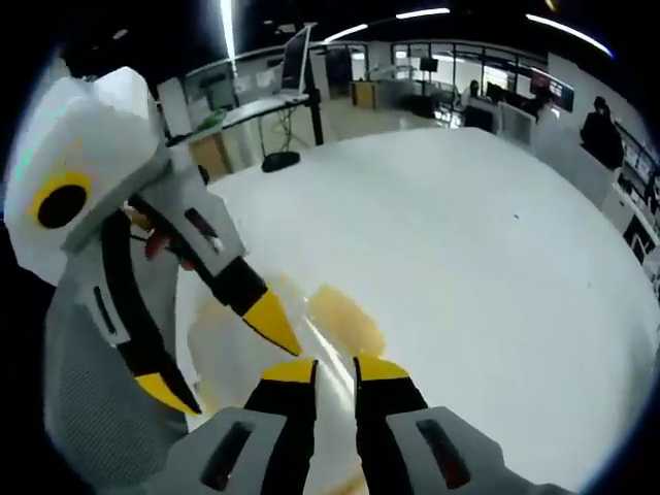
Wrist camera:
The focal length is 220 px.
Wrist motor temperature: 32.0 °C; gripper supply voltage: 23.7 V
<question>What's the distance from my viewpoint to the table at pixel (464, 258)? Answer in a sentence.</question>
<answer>Looking through the camera, the table at pixel (464, 258) is about 0.263 metres away.</answer>
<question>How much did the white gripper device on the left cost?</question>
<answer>I can't tell its price from the photo.</answer>
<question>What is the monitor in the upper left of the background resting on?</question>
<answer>The monitor is on a white desk.</answer>
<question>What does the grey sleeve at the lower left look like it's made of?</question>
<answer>It looks like it's made of woven or knitted fabric.</answer>
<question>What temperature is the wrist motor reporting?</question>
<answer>The wrist motor is reporting 32.0 °C.</answer>
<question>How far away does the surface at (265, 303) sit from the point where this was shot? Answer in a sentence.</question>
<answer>The surface at (265, 303) is at a depth of 0.115 metres.</answer>
